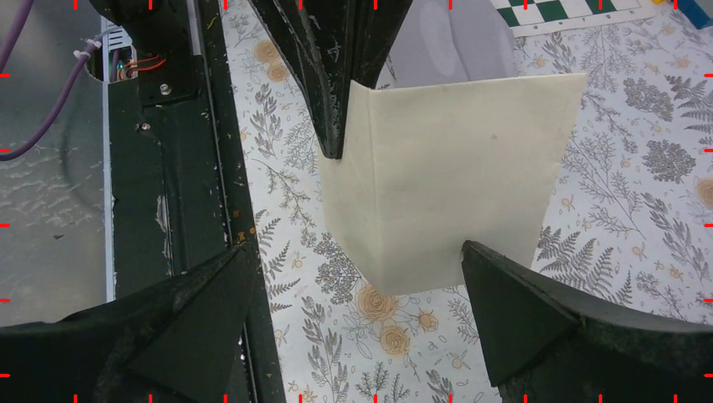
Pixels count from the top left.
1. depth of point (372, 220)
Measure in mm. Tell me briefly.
The estimated depth of point (372, 220) from the camera is 139 mm.
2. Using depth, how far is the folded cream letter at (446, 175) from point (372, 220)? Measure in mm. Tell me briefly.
Measured point to point, the folded cream letter at (446, 175) and point (372, 220) are 32 mm apart.
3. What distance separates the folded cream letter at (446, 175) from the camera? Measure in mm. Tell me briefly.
In this image, the depth of the folded cream letter at (446, 175) is roughly 126 mm.
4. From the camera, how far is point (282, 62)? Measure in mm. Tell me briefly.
From where the picture was taken, point (282, 62) is about 482 mm away.
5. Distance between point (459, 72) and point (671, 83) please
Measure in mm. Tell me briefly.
The distance of point (459, 72) from point (671, 83) is about 287 mm.
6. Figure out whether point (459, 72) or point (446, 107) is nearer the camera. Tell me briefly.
In the comparison between point (446, 107) and point (459, 72), the closer to the camera is point (446, 107).
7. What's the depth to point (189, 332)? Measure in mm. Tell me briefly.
Point (189, 332) is at a depth of 93 mm.
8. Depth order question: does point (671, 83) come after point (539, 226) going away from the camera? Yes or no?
Yes.
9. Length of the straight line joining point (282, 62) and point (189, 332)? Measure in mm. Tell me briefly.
The distance of point (282, 62) from point (189, 332) is about 453 mm.
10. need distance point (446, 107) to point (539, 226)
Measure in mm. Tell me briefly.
Going straight from point (446, 107) to point (539, 226) covers 69 mm.
